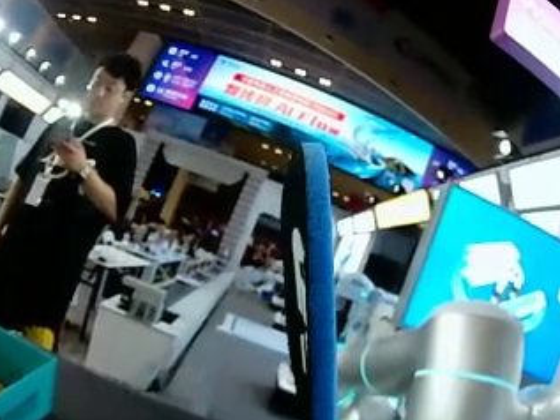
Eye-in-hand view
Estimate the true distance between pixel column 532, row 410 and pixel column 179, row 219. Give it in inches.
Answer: Roughly 274.4in.
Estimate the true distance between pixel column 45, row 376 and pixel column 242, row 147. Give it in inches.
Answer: Roughly 265.8in.
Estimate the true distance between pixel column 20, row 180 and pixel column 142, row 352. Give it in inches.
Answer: Roughly 63.7in.
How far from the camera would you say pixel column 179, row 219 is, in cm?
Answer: Roughly 692.2cm.
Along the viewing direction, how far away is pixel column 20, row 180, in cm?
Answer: Roughly 123.9cm.
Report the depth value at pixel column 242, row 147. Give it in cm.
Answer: Roughly 719.5cm.
